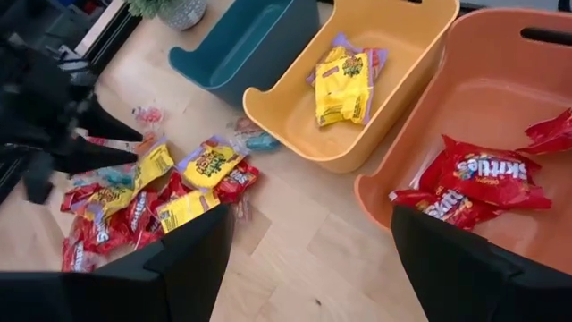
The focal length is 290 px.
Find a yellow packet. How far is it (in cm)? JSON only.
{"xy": [185, 208], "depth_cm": 34.8}
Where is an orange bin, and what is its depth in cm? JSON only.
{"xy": [402, 26], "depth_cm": 32.9}
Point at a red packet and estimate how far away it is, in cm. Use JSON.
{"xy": [487, 173], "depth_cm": 24.6}
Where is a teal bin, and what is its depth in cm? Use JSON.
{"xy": [227, 62], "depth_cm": 46.6}
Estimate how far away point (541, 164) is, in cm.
24.7
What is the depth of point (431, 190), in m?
0.267
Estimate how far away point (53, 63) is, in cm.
31.1
